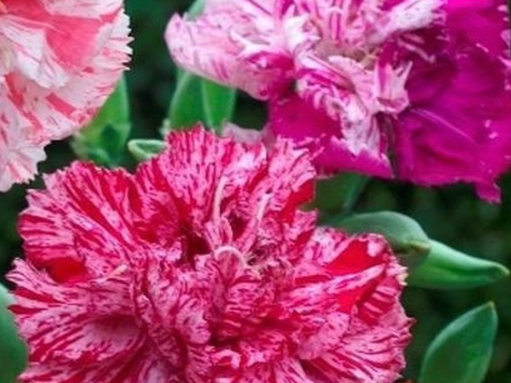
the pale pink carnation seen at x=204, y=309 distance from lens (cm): 44
